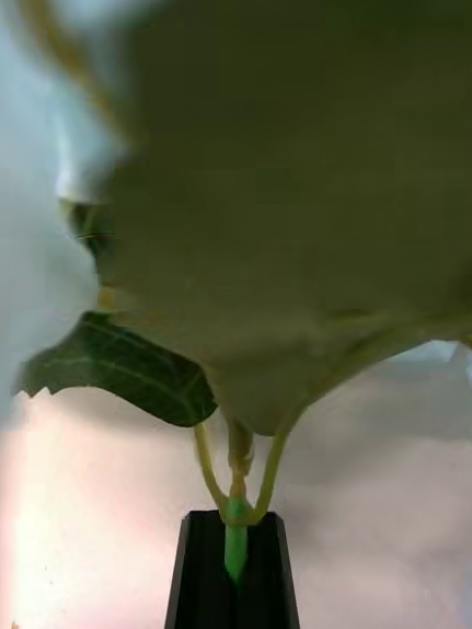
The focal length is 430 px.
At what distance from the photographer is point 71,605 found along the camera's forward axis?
125 mm

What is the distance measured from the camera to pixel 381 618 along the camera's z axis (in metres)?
0.12

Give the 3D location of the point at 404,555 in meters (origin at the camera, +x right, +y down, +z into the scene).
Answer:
(0.046, 0.065, 0.116)

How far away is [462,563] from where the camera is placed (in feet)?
0.38

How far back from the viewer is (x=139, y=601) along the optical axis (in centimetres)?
12.3

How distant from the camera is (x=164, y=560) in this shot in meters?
0.12

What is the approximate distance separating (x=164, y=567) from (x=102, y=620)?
25 mm

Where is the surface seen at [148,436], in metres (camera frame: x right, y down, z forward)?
(-0.025, 0.034, 0.121)

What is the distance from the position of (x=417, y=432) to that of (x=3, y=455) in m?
0.12

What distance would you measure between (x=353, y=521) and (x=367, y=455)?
1.9cm

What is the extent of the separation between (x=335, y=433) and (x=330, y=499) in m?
0.02

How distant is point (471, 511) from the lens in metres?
0.11

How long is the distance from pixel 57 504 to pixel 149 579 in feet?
0.11

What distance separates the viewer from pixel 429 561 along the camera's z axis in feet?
0.38

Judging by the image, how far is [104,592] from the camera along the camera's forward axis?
0.12m

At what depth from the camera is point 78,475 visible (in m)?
0.12

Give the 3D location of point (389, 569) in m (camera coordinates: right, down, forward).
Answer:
(0.042, 0.069, 0.117)
